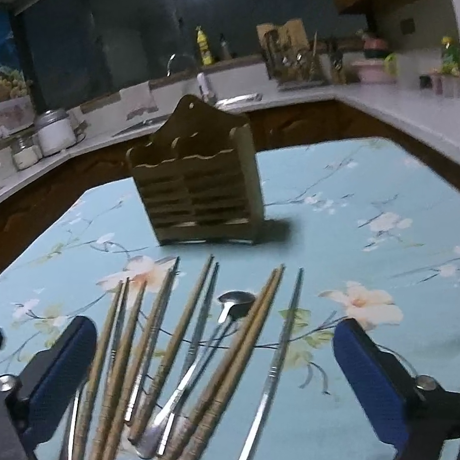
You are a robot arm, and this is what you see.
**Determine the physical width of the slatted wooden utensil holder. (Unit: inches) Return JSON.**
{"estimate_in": 6.0}

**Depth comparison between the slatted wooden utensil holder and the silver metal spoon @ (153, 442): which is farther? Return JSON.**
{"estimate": "slatted wooden utensil holder"}

